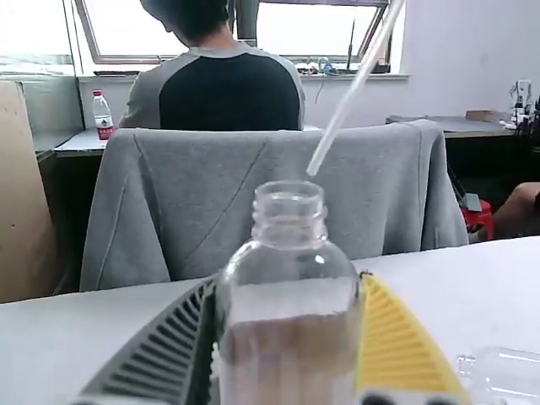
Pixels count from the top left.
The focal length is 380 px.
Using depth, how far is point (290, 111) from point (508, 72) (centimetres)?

About 214 centimetres

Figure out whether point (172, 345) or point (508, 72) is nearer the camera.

Point (172, 345)

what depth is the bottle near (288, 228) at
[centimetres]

About 10 centimetres

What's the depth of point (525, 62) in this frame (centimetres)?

About 236 centimetres

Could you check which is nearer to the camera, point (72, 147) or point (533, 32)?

Point (72, 147)

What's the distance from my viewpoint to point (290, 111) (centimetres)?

About 90 centimetres

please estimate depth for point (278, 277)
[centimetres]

About 11 centimetres

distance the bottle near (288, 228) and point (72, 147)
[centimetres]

About 163 centimetres

